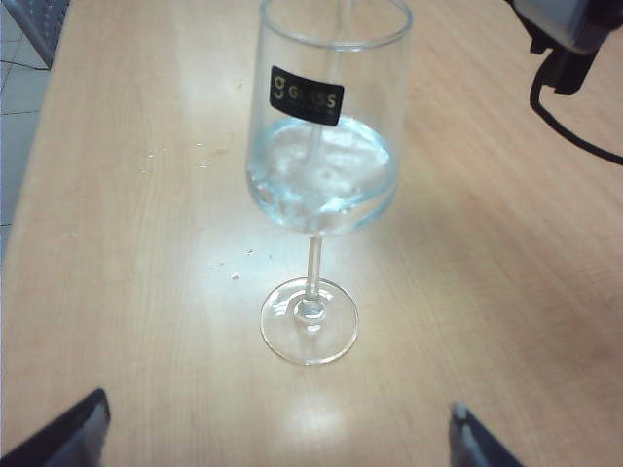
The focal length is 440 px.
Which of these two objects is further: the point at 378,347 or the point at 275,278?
the point at 275,278

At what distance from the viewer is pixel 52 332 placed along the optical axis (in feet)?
1.01

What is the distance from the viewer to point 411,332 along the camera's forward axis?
327mm

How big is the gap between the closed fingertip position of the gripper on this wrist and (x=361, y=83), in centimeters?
11.4

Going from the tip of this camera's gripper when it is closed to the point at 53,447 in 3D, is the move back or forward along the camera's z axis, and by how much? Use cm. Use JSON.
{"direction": "back", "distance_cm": 1.7}

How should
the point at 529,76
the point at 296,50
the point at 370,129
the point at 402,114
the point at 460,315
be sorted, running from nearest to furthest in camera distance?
the point at 296,50, the point at 370,129, the point at 460,315, the point at 402,114, the point at 529,76

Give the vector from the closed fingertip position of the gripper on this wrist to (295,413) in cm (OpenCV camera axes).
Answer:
(-0.6, 7.6, 18.7)

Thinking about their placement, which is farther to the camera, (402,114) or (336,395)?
(402,114)

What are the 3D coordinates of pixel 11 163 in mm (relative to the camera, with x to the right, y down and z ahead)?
(-1070, -246, 1537)

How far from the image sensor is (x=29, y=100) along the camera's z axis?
1787 mm

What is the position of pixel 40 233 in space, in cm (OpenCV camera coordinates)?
(-23.1, -0.1, 36.8)

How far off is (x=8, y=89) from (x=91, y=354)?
79.96 inches

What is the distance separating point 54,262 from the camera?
35.0 cm

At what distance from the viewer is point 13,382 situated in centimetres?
28.4

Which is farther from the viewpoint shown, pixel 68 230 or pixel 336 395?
pixel 68 230

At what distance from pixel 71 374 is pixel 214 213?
16.7 cm

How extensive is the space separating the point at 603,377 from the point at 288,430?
0.729 ft

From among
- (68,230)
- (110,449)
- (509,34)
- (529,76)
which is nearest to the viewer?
(110,449)

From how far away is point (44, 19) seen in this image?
60.5 centimetres

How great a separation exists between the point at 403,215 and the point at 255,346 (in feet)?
0.60

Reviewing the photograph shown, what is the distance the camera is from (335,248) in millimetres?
376

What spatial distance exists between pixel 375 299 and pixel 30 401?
240mm

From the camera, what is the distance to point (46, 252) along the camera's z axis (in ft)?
1.17

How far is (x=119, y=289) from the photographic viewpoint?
1.105ft

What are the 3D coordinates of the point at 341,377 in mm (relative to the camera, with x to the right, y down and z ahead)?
(14, 97, 300)

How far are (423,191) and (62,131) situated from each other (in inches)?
14.82

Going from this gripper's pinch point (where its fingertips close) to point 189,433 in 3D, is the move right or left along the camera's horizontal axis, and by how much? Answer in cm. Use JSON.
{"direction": "left", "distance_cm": 7.0}
